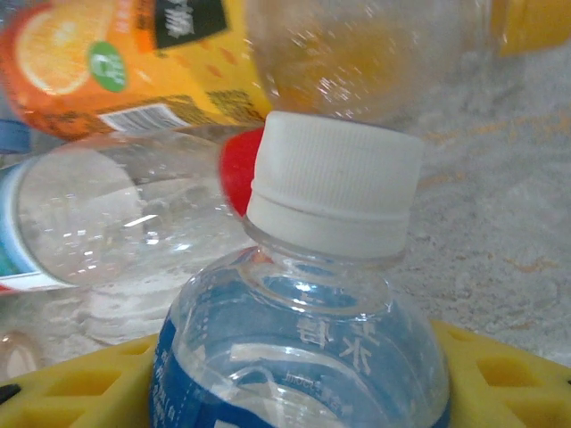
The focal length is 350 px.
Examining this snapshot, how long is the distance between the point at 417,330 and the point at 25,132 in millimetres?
221

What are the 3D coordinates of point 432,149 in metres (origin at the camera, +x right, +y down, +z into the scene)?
(0.055, -0.025, 0.132)

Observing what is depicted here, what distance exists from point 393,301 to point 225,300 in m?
0.035

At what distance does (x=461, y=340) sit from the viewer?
81 mm

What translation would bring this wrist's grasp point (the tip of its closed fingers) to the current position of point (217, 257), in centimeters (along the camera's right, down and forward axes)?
(-3.5, -1.5, 7.5)

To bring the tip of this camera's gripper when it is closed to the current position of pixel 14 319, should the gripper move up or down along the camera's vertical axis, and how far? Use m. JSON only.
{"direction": "down", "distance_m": 0.035}

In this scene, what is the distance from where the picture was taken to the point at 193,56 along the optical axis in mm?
106

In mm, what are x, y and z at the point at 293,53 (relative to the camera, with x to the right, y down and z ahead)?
(2, -47, 100)

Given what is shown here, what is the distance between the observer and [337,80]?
10.7 centimetres

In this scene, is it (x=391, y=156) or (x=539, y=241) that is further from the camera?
(x=539, y=241)

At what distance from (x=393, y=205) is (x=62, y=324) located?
0.226 meters

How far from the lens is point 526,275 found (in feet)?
0.393

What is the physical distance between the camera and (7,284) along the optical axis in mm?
149

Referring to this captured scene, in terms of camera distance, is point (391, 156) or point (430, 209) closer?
point (391, 156)

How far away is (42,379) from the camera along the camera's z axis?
0.066 m

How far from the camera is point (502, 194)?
123 millimetres

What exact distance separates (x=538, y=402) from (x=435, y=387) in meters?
0.016

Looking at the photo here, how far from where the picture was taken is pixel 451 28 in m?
0.119

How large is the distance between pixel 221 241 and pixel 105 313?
3.54 inches

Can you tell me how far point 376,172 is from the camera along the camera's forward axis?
0.211 feet

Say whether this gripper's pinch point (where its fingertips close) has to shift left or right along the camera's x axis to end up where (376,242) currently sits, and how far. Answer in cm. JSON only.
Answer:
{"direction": "right", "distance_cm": 1.6}

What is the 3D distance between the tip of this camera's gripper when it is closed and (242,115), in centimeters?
7.6

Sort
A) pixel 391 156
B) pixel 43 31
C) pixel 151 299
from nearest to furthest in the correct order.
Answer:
pixel 391 156 → pixel 43 31 → pixel 151 299

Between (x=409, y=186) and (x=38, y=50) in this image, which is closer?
(x=409, y=186)

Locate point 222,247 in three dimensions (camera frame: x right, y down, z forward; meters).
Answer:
(-0.031, 0.016, 0.168)

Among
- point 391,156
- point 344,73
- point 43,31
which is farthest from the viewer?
point 43,31
